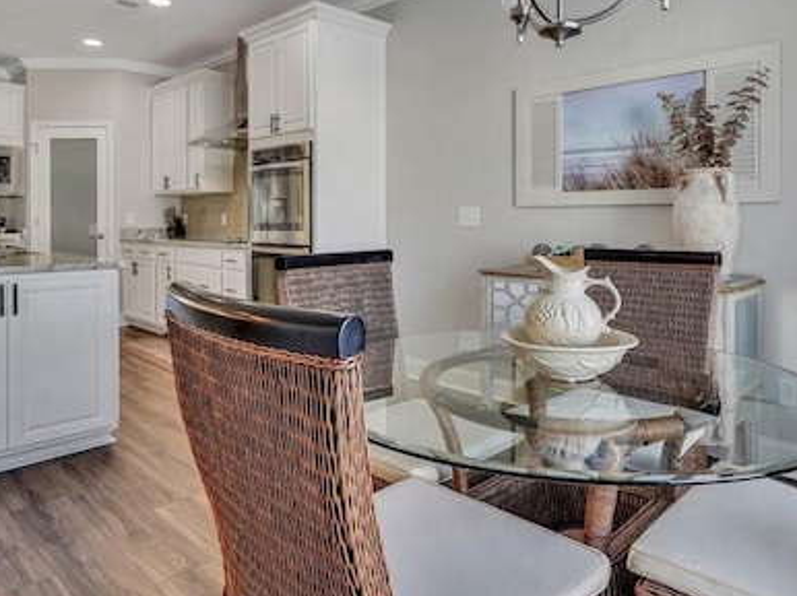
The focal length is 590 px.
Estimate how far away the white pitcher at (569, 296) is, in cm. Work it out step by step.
Edge pixels: (526, 308), (620, 308)
Physical size ≈ 22.9 cm
Size in pixels = 620 − 526 = 94 px
Distance = focal length × physical size ÷ size in pixels = 590 × 22.9 ÷ 94 = 143.7 cm
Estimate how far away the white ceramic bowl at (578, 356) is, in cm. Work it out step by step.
Edge pixels: (504, 340), (639, 342)
Physical size ≈ 32.2 cm
Size in pixels = √((639 − 504)² + (342 − 340)²) = 135 px
Distance = focal length × physical size ÷ size in pixels = 590 × 32.2 ÷ 135 = 140.7 cm
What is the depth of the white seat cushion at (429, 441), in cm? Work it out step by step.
Edge pixels: (365, 404), (499, 455)
Physical size ≈ 31.0 cm
Size in pixels = √((499 − 365)² + (455 − 404)²) = 143 px
Distance = focal length × physical size ÷ size in pixels = 590 × 31.0 ÷ 143 = 127.9 cm
